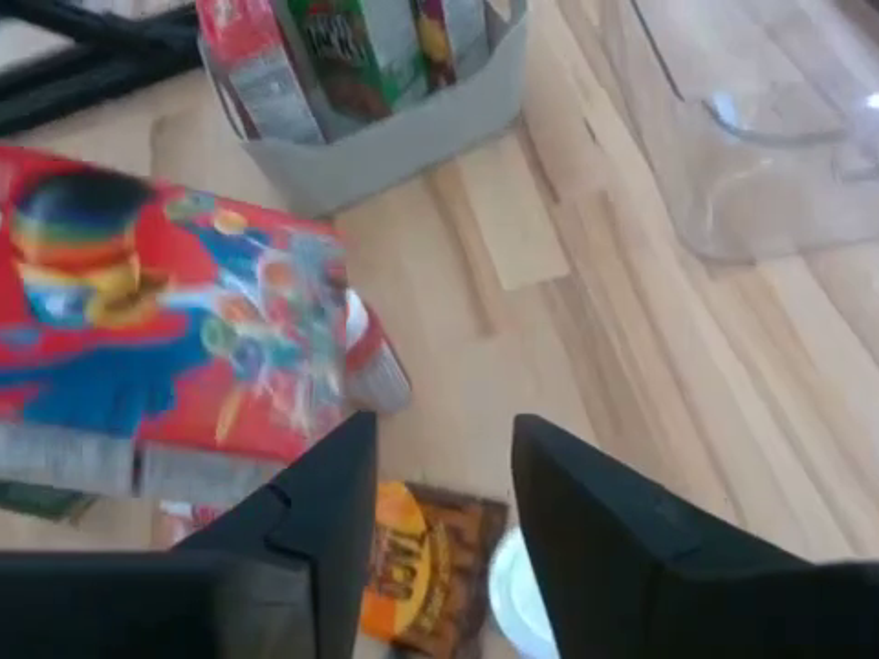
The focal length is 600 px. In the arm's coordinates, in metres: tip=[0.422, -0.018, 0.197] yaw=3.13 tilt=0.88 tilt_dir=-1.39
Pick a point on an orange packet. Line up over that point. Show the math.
Orange packet: pixel (414, 548)
Where the gripper would land: (521, 573)
Error right in the picture ~ -0.051 m
Error up in the picture ~ 0.012 m
Picture right, in the arm's axes = (cos(yaw), sin(yaw)) = (cos(3.13), sin(3.13)) = (-1.000, 0.012)
Picture up, in the arm's axes = (-sin(yaw), cos(yaw)) = (-0.012, -1.000)
Move = error right * picture right + error up * picture up = -0.051 * (-1.000, 0.012) + 0.012 * (-0.012, -1.000) = (0.051, -0.013) m
Target = tip + move = (0.422, -0.018) + (0.051, -0.013) = (0.473, -0.031) m
Distance to move = sqrt(0.051**2 + (-0.013)**2) = 0.053 m
Lined up already (within 0.02 m)? 0.053 >= 0.02, so no
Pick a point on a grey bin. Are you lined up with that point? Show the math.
Grey bin: pixel (367, 149)
Where the gripper would land: (521, 573)
Error right in the picture ~ -0.071 m
Error up in the picture ~ 0.249 m
Picture right, in the arm's axes = (cos(yaw), sin(yaw)) = (cos(3.13), sin(3.13)) = (-1.000, 0.012)
Picture up, in the arm's axes = (-sin(yaw), cos(yaw)) = (-0.012, -1.000)
Move = error right * picture right + error up * picture up = -0.071 * (-1.000, 0.012) + 0.249 * (-0.012, -1.000) = (0.068, -0.250) m
Target = tip + move = (0.422, -0.018) + (0.068, -0.250) = (0.490, -0.268) m
Distance to move = sqrt(0.068**2 + (-0.250)**2) = 0.259 m
Lined up (within 0.02 m)? 0.259 >= 0.02, so no
